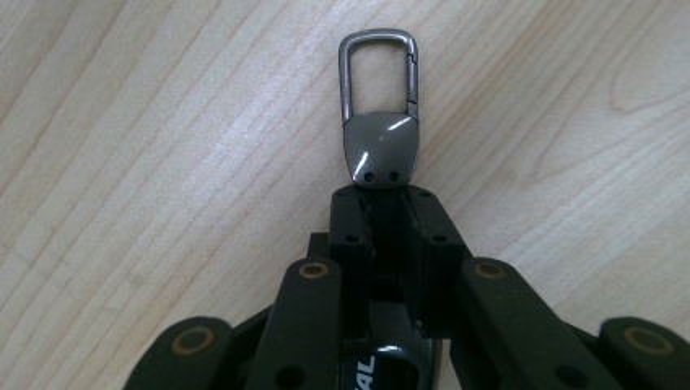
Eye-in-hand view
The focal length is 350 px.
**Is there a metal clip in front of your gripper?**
Yes, there is a metal clip in front of the gripper.

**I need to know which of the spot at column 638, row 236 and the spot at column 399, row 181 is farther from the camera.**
the spot at column 638, row 236

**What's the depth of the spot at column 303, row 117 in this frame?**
about 10.4 cm

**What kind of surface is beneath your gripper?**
A light wood-grain surface.

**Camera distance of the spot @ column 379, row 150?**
about 8.4 cm

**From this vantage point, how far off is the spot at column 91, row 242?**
about 11.8 cm

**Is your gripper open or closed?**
Nearly closed, around an object.

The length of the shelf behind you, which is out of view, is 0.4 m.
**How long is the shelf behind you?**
The shelf behind you is 0.4 m long.

